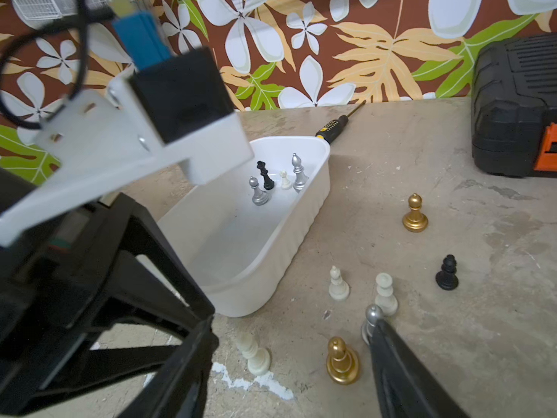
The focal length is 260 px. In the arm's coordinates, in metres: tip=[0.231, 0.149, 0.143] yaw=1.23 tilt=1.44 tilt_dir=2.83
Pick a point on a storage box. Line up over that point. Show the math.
Storage box: at (294, 234)
Going straight down, the gripper lands: below the image
Gap right in the image ≈ -0.024 m
Gap up in the image ≈ 0.152 m
Image right, in the arm's axes = (cos(yaw), sin(yaw)) = (cos(1.23), sin(1.23)) = (0.334, 0.942)
Image up, in the arm's axes = (-sin(yaw), cos(yaw)) = (-0.942, 0.334)
Move = gap right · image right + gap up · image up = -0.024 · (0.334, 0.942) + 0.152 · (-0.942, 0.334) = (-0.151, 0.028) m
Target = tip + move = (0.231, 0.149) + (-0.151, 0.028) = (0.080, 0.177) m
Length of the move = √((-0.151)² + 0.028²) = 0.154 m
Lined up already (within 0.02 m)? 0.154 ≥ 0.02, so no
